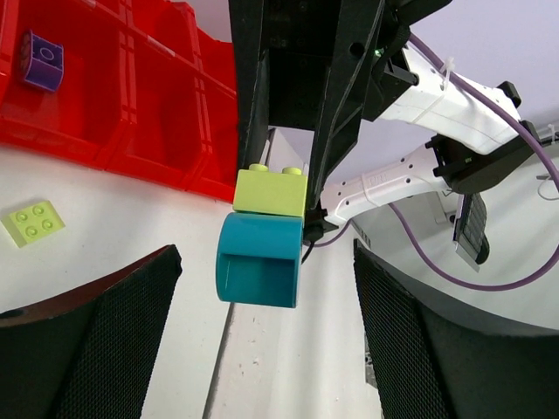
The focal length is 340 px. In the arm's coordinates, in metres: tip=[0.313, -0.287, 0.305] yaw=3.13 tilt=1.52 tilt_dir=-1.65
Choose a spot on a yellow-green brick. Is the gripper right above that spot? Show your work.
Yellow-green brick: at (36, 222)
Going straight down, the gripper lands at: (8, 342)
Gap right in the image ≈ -0.025 m (measured parallel to the ground, though from here the point appears right of the landing spot)
Gap up in the image ≈ 0.106 m
Image right, in the arm's axes = (cos(yaw), sin(yaw)) = (cos(3.13), sin(3.13)) = (-1.000, 0.012)
Image up, in the arm's axes = (-sin(yaw), cos(yaw)) = (-0.012, -1.000)
Move = gap right × image right + gap up × image up = -0.025 × (-1.000, 0.012) + 0.106 × (-0.012, -1.000) = (0.024, -0.106) m
New position = tip + move = (0.313, -0.287) + (0.024, -0.106) = (0.337, -0.393) m
Length of the move = √(0.024² + (-0.106)²) = 0.109 m
Lined up (within 0.02 m)? 0.109 ≥ 0.02, so no
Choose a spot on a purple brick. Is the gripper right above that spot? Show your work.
Purple brick: at (41, 57)
Going straight down, the gripper lands at: (8, 342)
Gap right in the image ≈ -0.097 m (measured parallel to the ground, though from here the point appears right of the landing spot)
Gap up in the image ≈ 0.261 m
Image right, in the arm's axes = (cos(yaw), sin(yaw)) = (cos(3.13), sin(3.13)) = (-1.000, 0.012)
Image up, in the arm's axes = (-sin(yaw), cos(yaw)) = (-0.012, -1.000)
Move = gap right × image right + gap up × image up = -0.097 × (-1.000, 0.012) + 0.261 × (-0.012, -1.000) = (0.094, -0.262) m
New position = tip + move = (0.313, -0.287) + (0.094, -0.262) = (0.407, -0.549) m
Length of the move = √(0.094² + (-0.262)²) = 0.278 m
Lined up (within 0.02 m)? 0.278 ≥ 0.02, so no
